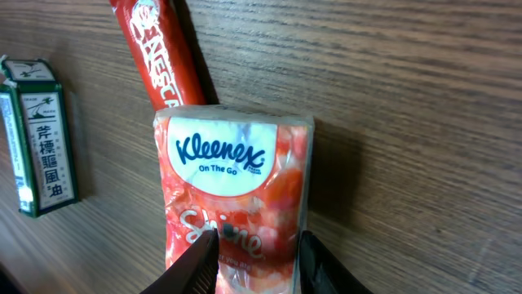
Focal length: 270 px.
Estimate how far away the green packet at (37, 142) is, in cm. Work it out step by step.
Actual size ≈ 10.7 cm
Endpoints: (25, 60), (48, 211)
Size in the image = √((48 - 25)² + (211 - 60)²) = 153 px
Depth = focal length · actual size / size in the image = 270 · 10.7 / 153 = 18.9 cm
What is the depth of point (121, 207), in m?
0.183
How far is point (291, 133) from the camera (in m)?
0.076
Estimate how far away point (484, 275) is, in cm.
8.4
